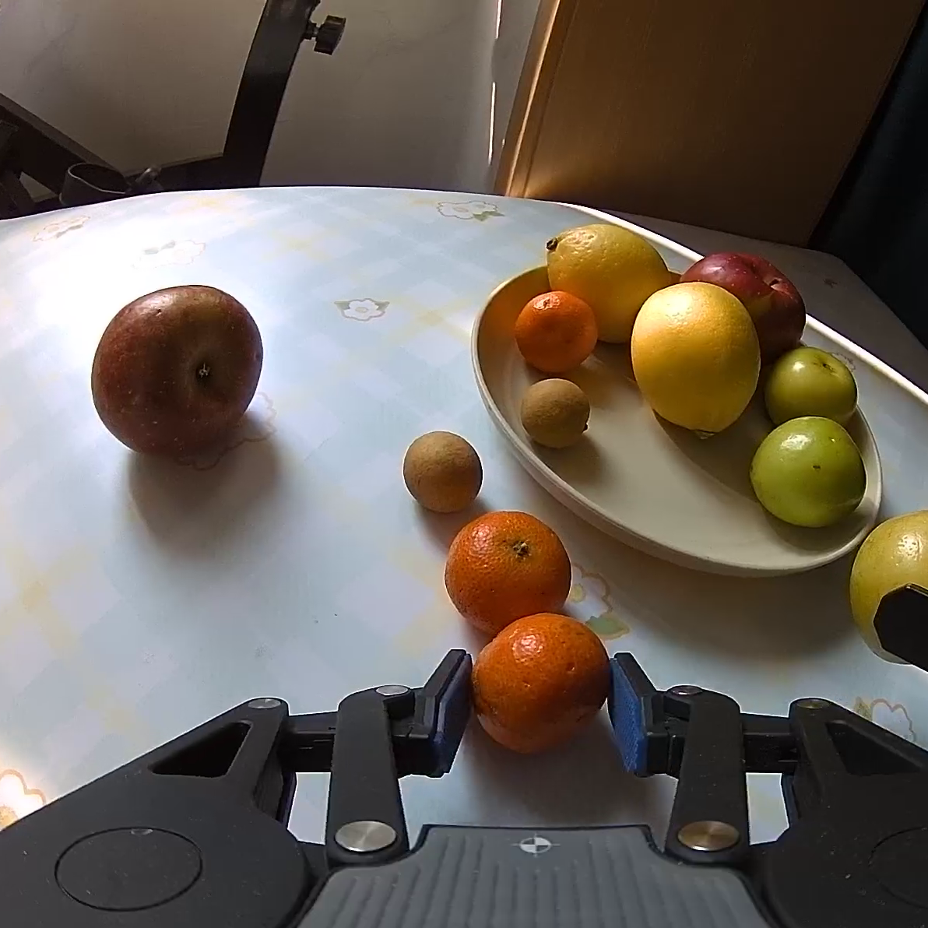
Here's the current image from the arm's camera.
**Question:** Slicing the image top to bottom at a point between the small round brown fruit @ [441, 465] and the large reddish-brown fruit @ [177, 363], would the large reddish-brown fruit @ [177, 363] be in the left or right half? Answer in JSON.
**Answer:** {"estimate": "left"}

**Question:** If you scanned the image starting at its right edge, which would you reach last, the large reddish-brown fruit @ [177, 363] or the small round brown fruit @ [441, 465]? Answer in JSON.
**Answer:** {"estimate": "the large reddish-brown fruit"}

**Question:** Which would be harder to squeeze onto a nearly full shelf, the large reddish-brown fruit @ [177, 363] or the small round brown fruit @ [441, 465]? Answer in JSON.
**Answer:** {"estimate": "the large reddish-brown fruit"}

**Question:** If someone subtracted the length of the large reddish-brown fruit @ [177, 363] from the length of the small round brown fruit @ [441, 465] and got a positive number, did they make an error? Answer in JSON.
**Answer:** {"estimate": "yes"}

